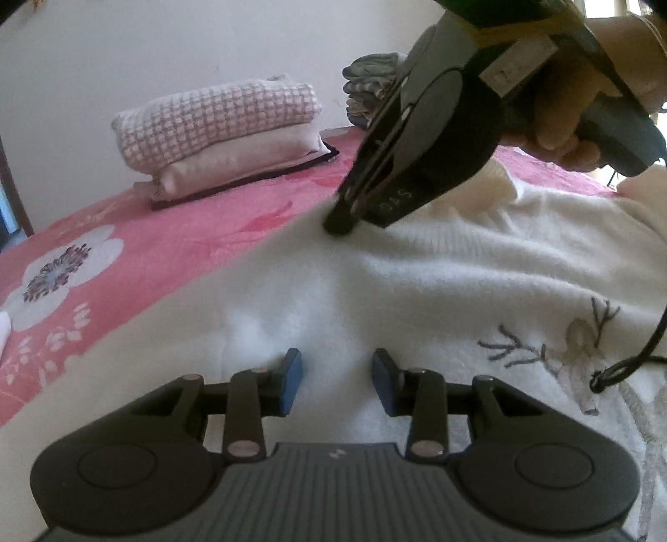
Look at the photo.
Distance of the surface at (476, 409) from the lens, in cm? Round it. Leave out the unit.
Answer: 8
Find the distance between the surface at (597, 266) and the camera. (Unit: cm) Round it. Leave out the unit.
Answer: 18
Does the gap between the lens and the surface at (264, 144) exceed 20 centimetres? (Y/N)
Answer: Y
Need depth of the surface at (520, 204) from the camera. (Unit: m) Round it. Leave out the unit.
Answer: 0.24
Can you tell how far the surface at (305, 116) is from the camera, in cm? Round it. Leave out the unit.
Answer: 39
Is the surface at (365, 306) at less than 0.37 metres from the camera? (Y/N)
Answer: Y
